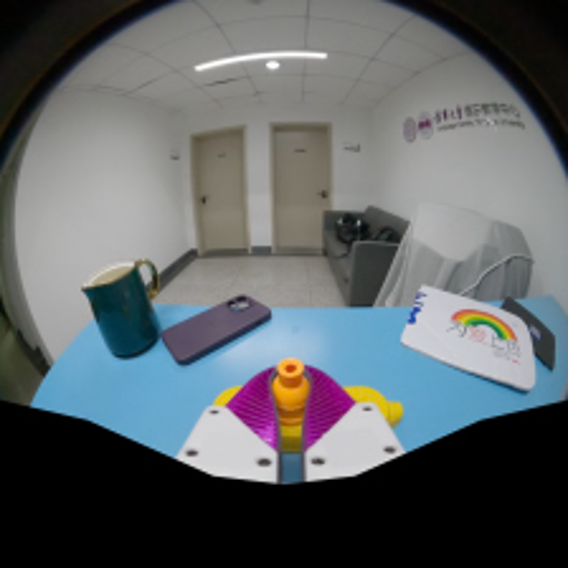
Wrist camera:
### please estimate depth for the surface at (341, 110)
No need to be exact.
256 centimeters

### Please report how much more distance separates the camera from the surface at (275, 120) than from the surface at (432, 196). No need to be exact.
111 centimeters

### Can you tell how much farther the camera is from the surface at (412, 122) than from the surface at (384, 412)? No need to be exact.
141 centimeters

### Would you say the surface at (455, 171) is behind the surface at (303, 318), depth-wise, from the camera's view? Yes or no?
Yes

